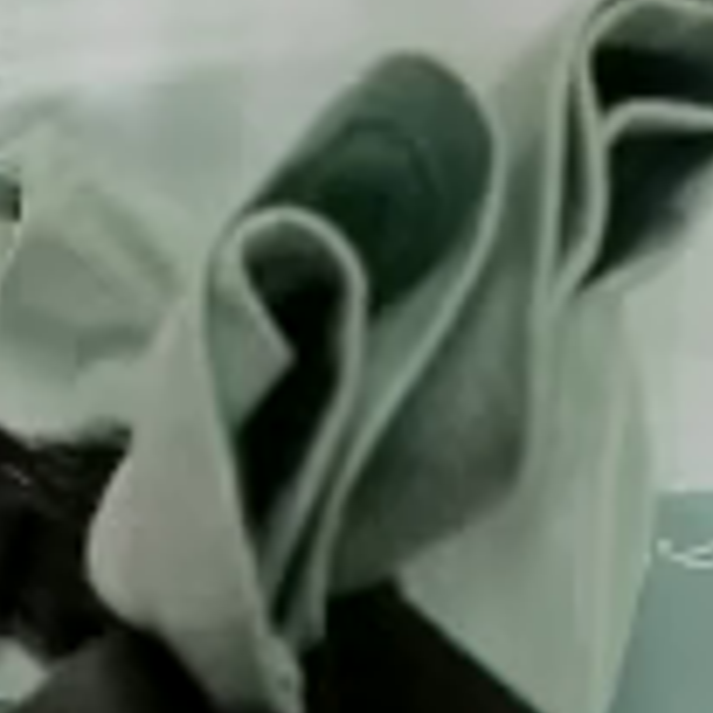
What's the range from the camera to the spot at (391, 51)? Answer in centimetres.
around 54.2 centimetres
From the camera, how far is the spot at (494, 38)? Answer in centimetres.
around 52.8 centimetres
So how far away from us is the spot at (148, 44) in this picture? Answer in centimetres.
around 58.6 centimetres
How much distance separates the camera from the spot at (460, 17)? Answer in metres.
around 0.534 metres
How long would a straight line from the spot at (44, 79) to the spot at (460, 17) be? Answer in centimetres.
around 17.0 centimetres
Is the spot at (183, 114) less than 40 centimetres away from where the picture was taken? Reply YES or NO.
NO
